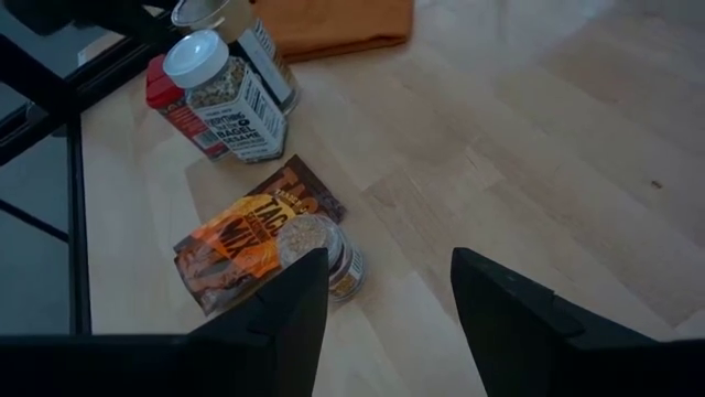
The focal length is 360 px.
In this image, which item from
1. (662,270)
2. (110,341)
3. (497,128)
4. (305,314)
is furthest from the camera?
(497,128)

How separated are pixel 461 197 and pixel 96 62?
533 mm

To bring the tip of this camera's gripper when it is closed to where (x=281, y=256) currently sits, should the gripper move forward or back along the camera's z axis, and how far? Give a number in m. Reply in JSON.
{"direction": "forward", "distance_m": 0.093}

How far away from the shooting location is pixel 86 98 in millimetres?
479

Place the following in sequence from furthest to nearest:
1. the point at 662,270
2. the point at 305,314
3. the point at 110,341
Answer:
the point at 662,270
the point at 305,314
the point at 110,341

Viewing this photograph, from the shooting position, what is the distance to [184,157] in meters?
0.365

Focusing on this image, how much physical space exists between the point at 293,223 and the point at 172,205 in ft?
0.611

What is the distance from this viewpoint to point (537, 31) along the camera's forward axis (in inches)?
11.69

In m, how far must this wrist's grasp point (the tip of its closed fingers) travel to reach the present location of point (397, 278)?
0.128

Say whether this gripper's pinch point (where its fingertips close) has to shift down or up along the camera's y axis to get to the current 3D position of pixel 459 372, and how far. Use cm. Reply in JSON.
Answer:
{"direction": "down", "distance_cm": 7.6}

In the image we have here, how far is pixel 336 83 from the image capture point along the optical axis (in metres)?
0.344

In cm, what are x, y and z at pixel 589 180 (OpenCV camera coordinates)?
(14.7, -1.2, 22.3)

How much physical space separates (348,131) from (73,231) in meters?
0.305

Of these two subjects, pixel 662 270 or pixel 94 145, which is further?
pixel 94 145

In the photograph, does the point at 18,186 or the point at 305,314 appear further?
the point at 18,186

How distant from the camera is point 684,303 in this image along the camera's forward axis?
0.178m

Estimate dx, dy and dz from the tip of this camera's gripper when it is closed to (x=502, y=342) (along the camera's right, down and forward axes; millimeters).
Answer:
(21, 12, -34)

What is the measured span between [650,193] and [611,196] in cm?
1.9

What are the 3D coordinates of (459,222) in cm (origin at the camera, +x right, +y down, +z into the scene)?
(6.9, 1.5, 23.7)

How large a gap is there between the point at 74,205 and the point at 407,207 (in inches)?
14.48

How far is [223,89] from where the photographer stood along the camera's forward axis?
24.7cm

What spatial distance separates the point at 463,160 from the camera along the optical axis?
0.849 ft

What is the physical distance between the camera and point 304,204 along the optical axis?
0.928 ft

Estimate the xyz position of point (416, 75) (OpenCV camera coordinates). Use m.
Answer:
(0.054, -0.109, 0.315)

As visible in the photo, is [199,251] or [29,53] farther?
[29,53]

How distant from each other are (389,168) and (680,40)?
0.732ft

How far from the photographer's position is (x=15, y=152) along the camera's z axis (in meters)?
0.478
